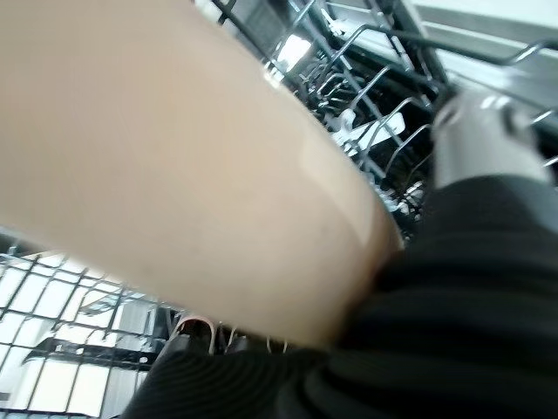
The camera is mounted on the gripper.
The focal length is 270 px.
[INFO] the point at (520,336) depth value: 1.6 inches
[INFO] the point at (200,394) depth value: 2.3 inches
[INFO] depth reading for the point at (518,300): 1.7 inches
[INFO] viewer distance to the point at (480,385): 1.6 inches
